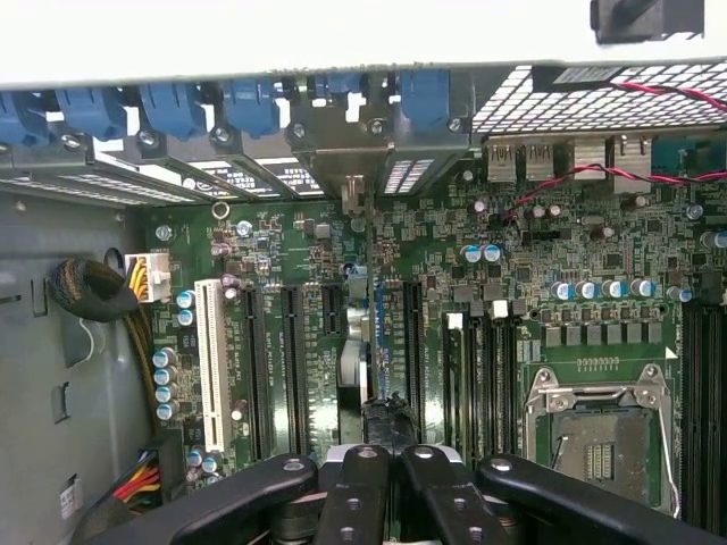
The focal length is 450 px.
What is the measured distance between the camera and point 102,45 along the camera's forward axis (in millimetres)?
77

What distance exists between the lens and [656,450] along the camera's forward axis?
0.232 metres

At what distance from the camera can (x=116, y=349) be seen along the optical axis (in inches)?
8.42

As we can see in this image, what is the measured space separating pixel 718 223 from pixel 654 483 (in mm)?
139

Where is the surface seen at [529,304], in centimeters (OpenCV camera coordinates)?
(8.6, 1.4, 22.9)

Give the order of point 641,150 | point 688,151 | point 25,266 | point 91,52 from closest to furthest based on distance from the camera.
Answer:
point 91,52 < point 25,266 < point 641,150 < point 688,151

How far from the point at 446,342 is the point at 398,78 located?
0.489 feet

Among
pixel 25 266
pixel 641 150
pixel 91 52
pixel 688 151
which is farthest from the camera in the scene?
pixel 688 151

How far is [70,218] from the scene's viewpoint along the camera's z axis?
0.183 meters

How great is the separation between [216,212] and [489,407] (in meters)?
0.172

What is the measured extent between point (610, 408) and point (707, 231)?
0.103 metres

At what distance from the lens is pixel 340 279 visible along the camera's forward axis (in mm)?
229

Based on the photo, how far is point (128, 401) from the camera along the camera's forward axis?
0.221 metres

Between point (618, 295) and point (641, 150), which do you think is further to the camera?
point (618, 295)

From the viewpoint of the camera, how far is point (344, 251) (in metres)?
0.228

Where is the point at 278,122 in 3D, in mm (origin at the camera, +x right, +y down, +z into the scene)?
(-21, -40, 113)

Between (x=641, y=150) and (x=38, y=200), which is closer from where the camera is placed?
(x=38, y=200)

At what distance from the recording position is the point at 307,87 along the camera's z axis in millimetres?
113

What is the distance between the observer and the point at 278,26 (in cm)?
7.7

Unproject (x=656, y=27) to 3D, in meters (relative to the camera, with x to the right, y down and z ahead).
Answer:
(0.051, -0.043, 0.077)

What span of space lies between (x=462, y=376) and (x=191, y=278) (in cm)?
14.8

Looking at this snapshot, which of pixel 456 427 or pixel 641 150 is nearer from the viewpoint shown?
pixel 641 150

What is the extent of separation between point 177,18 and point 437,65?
0.046m
